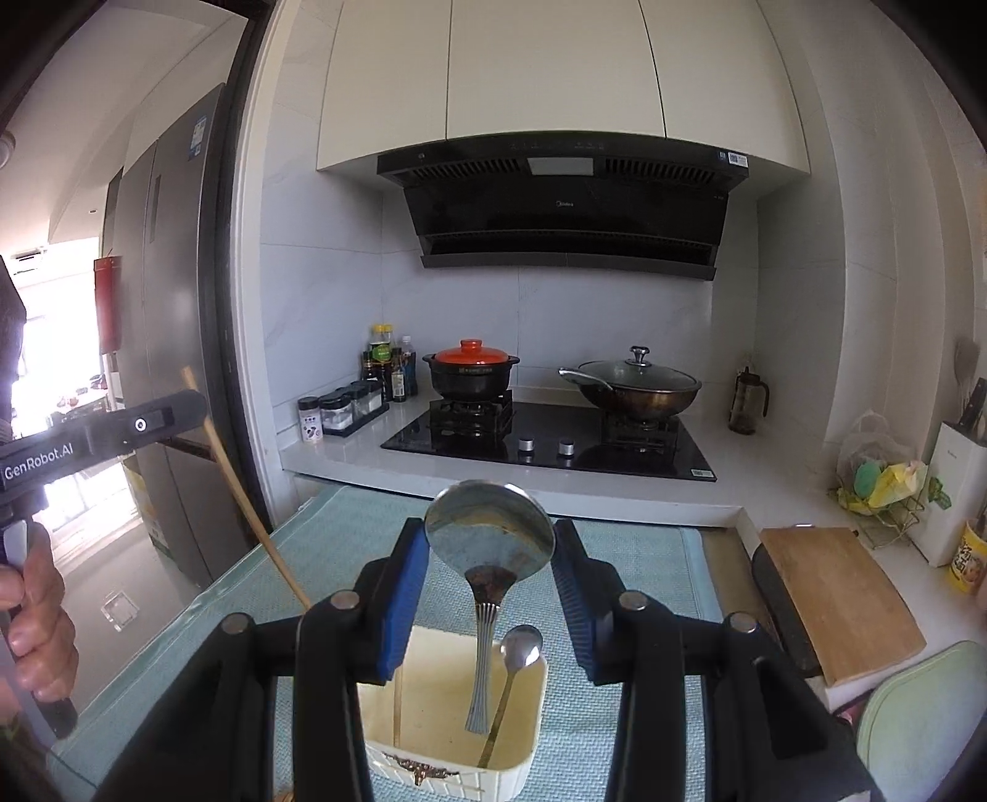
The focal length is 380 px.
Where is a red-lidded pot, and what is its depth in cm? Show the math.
Location: (470, 371)
Opposite edges: (432, 386), (513, 356)
Size in the image = √((513 - 432)² + (386 - 356)²) = 86 px
Actual size ≈ 21.8 cm
Depth = focal length × actual size / size in the image = 380 × 21.8 / 86 = 96.3 cm
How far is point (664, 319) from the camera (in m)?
1.041
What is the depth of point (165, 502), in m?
1.089
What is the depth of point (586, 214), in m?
0.861
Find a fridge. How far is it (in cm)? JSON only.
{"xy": [176, 483], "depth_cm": 98.9}
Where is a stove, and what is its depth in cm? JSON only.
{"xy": [618, 438], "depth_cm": 85.0}
